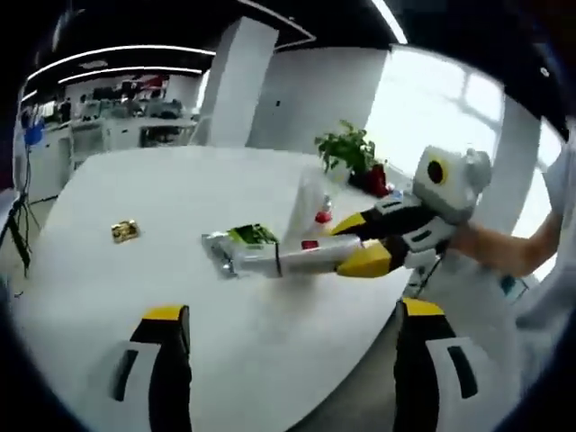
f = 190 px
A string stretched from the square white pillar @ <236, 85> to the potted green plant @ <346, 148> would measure 2.330 m.
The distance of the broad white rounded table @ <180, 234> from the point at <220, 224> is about 0.100 m.
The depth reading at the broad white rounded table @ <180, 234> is 0.344 m.
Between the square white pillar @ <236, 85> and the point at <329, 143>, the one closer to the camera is the point at <329, 143>.
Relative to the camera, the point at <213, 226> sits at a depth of 0.402 m.
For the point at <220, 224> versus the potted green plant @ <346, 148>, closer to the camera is the point at <220, 224>.
